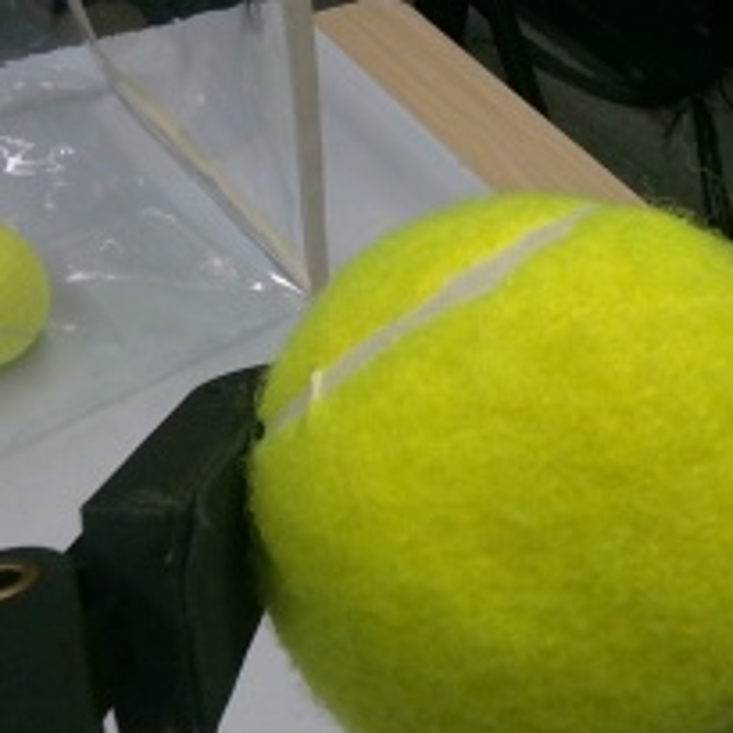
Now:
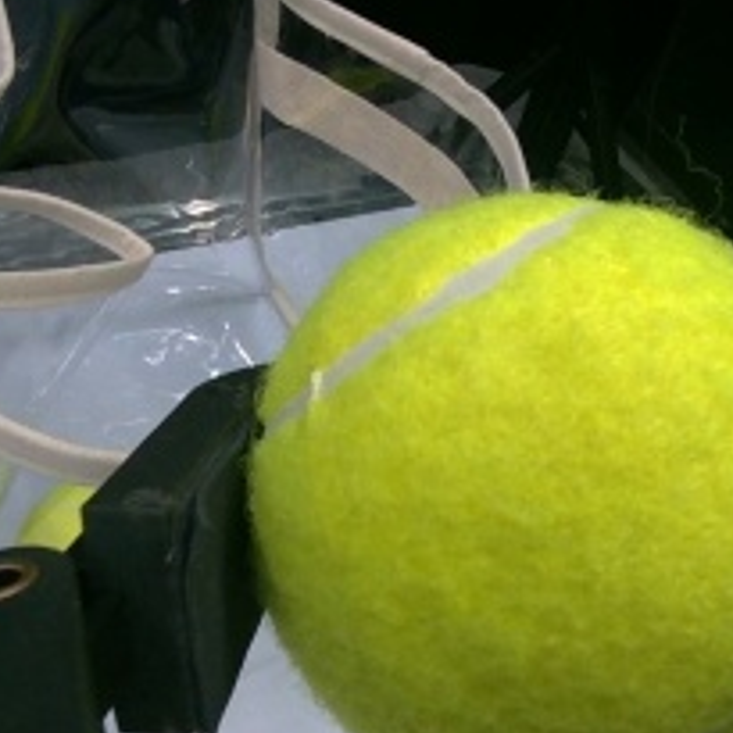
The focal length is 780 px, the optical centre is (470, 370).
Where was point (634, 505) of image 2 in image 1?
moved
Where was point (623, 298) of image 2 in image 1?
moved
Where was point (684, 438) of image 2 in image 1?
moved
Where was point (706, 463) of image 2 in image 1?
moved
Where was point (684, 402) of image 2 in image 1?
moved
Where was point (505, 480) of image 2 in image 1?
moved
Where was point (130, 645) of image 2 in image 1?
on the gripper
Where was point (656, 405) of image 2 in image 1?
moved
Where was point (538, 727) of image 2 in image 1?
moved
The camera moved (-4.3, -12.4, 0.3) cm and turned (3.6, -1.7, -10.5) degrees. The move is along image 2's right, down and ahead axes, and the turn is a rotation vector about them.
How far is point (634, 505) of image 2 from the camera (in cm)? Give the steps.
Match in image 1: it moved, so can't triangulate
Estimated depth ~ 6.6 cm
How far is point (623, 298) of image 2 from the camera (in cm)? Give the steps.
Match in image 1: it moved, so can't triangulate
Estimated depth ~ 7.0 cm
